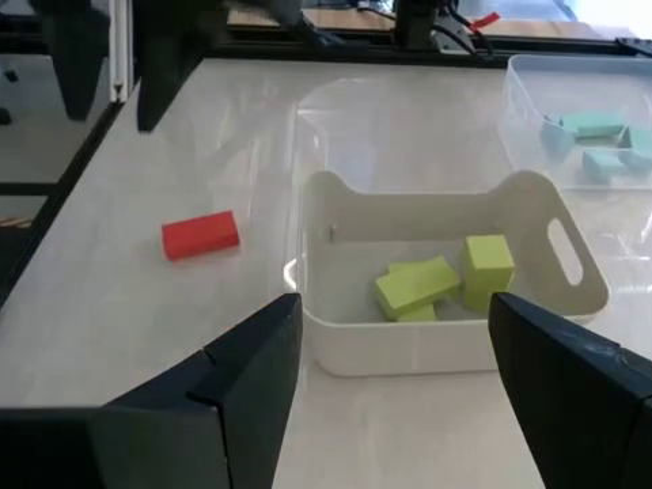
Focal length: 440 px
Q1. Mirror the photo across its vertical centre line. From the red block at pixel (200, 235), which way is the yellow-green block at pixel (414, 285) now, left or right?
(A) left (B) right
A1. (A) left

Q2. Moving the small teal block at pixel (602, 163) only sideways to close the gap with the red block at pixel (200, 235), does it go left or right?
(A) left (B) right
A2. (A) left

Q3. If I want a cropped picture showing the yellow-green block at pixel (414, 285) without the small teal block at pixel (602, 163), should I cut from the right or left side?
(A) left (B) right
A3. (B) right

